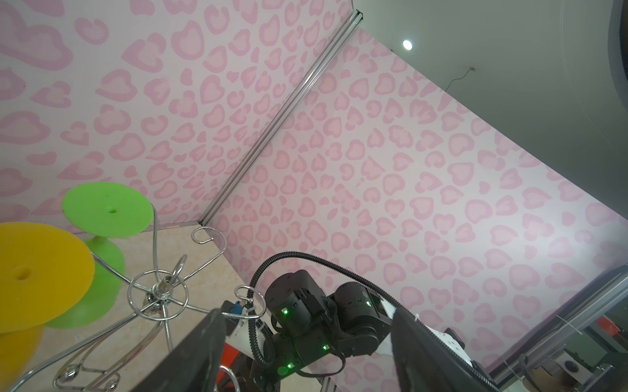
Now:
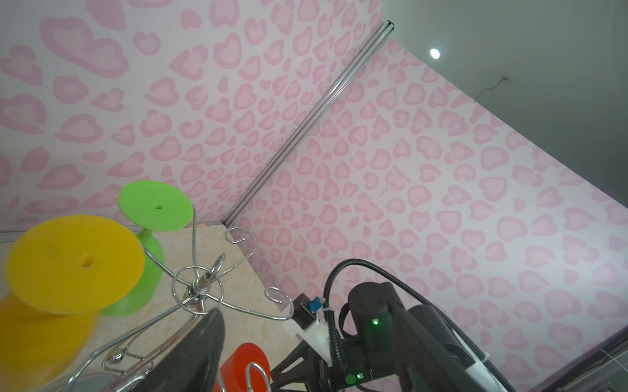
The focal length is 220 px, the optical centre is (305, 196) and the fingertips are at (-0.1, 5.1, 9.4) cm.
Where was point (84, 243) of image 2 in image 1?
[18, 254]
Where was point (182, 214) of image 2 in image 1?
[141, 217]
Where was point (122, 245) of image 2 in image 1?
[66, 253]
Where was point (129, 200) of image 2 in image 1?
[76, 205]
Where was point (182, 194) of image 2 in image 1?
[143, 195]
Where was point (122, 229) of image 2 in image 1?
[66, 236]
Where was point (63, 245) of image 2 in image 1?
out of view
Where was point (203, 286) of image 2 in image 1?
[164, 291]
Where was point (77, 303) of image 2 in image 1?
[13, 319]
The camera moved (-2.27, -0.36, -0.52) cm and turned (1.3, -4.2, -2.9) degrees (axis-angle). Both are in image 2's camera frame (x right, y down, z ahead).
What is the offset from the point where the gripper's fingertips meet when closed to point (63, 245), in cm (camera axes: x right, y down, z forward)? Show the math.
In image 1: out of view, so can't triangulate
Depth ≈ 16.1 cm
Right of the camera ≈ -17.8 cm
Down from the camera ≈ 3.4 cm
From the fingertips = (right, down, depth) - fingertips = (-17.8, 3.4, 16.1) - (-0.1, 5.1, 9.4) = (-17.7, -1.7, 6.7) cm
Would closing now pinch that exact spot? no
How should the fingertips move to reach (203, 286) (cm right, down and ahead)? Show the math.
In image 1: (164, 291)
Lens distortion: small
Corrected for the turn = (164, 291) rotated by (-1.3, 4.2, 2.9) degrees = (180, 286)
Shift in x = 180 - 203 = -23 px
Pixels from centre = 180 - 305 = -125 px
Depth = (focal length · move right - pixels from centre · move ahead) / shift = (220 · (-2.27) - (-125) · (-0.52)) / (-23) = (-499.4 - 65) / (-23) = -564.4 / (-23) = 24.5 cm
Right of the camera ≈ -11.4 cm
Down from the camera ≈ 9.4 cm
From the fingertips = (right, down, depth) - fingertips = (-11.4, 9.4, 24.5) - (-0.1, 5.1, 9.4) = (-11.3, 4.3, 15.1) cm
Would closing now pinch that exact spot? no
